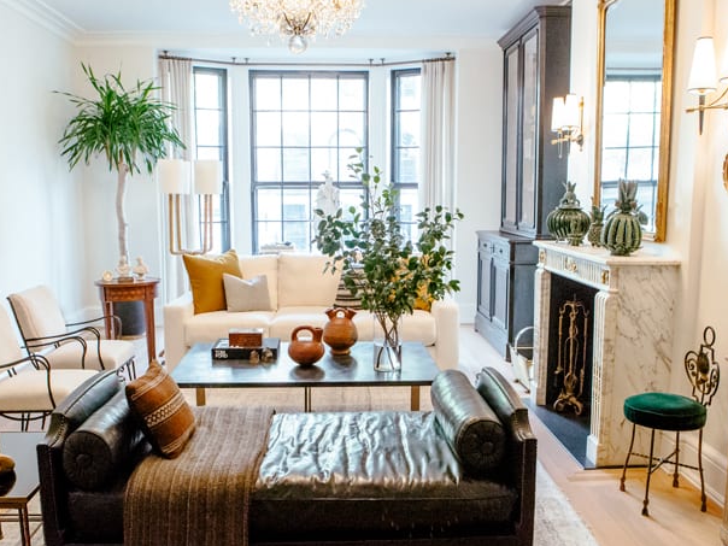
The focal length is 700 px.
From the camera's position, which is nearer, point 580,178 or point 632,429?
point 632,429

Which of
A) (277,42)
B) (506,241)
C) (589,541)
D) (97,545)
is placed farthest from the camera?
(277,42)

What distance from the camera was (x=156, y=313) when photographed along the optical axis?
7358 millimetres

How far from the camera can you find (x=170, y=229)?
664cm

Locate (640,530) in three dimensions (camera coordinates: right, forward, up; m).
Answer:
(1.16, 2.94, -1.08)

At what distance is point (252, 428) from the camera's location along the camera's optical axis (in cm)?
273

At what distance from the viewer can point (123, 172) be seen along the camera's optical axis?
6.44 meters

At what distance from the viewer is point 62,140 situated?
21.3 feet

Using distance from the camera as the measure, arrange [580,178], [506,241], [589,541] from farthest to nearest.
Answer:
[506,241], [580,178], [589,541]

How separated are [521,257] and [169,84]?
3.96 m

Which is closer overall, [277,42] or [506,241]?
[506,241]

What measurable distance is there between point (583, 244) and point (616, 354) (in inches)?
40.4

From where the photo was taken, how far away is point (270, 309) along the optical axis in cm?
532

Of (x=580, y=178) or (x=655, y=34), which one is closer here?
(x=655, y=34)

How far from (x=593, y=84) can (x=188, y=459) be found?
11.4 feet

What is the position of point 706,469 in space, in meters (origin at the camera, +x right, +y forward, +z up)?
(1.60, 3.29, -0.92)

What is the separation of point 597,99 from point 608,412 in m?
1.97

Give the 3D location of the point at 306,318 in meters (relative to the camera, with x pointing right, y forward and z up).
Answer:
(-0.41, 4.99, -0.33)

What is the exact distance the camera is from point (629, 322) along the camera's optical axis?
3.55 metres

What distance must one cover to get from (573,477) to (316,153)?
5186 mm

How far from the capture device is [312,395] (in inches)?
192

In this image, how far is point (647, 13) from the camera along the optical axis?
3798 mm

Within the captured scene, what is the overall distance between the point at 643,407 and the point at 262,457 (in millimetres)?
1671
